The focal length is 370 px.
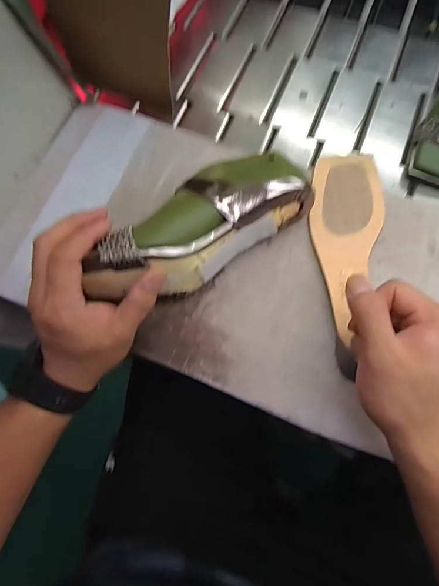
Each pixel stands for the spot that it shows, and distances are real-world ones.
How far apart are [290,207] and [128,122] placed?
0.754ft

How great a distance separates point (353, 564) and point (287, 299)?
0.328 meters

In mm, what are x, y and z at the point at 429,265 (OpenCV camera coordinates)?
(214, -29, 355)

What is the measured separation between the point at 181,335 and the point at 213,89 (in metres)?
0.350

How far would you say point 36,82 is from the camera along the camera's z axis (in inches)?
14.92

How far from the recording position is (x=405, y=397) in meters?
0.248

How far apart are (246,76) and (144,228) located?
12.76 inches

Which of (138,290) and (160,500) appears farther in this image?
(160,500)

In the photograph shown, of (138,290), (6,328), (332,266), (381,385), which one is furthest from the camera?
(6,328)

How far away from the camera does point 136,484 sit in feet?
1.578

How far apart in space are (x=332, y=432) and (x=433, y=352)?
0.140 metres

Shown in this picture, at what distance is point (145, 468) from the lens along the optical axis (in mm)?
488

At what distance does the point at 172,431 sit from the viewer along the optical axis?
1.664 feet

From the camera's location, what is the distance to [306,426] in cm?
35.4

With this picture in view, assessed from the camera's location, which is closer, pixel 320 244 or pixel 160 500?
pixel 320 244

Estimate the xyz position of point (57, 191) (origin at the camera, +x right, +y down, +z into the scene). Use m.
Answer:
(-0.177, -0.115, 0.413)

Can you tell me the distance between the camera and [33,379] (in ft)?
1.122

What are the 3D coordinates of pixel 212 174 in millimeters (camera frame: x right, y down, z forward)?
(-6, -122, 362)

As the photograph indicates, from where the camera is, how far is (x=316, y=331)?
0.361 m

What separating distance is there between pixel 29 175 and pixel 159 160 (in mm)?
143

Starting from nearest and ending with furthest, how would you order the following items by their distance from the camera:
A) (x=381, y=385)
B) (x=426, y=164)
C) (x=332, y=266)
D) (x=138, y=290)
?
(x=381, y=385) → (x=138, y=290) → (x=332, y=266) → (x=426, y=164)

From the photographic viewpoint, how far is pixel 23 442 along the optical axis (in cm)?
33.8

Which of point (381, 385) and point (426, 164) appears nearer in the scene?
point (381, 385)
